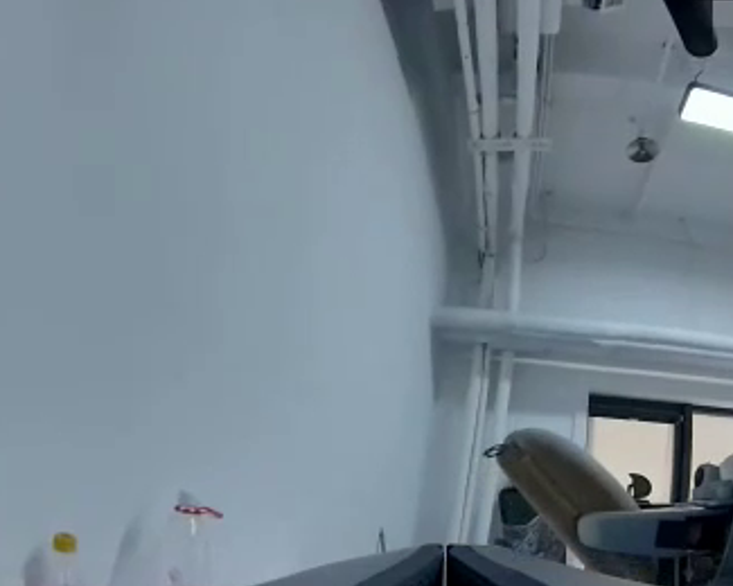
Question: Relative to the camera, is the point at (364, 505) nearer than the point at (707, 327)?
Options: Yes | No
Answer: Yes

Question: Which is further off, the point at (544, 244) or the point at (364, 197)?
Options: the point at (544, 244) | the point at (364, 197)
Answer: the point at (544, 244)

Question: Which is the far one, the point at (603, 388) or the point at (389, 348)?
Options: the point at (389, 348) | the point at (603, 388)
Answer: the point at (603, 388)

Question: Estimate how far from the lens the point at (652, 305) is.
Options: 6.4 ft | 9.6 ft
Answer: 6.4 ft

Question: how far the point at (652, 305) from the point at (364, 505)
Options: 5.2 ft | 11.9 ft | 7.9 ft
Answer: 7.9 ft

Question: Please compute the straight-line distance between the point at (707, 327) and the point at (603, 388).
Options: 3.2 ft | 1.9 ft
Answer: 3.2 ft

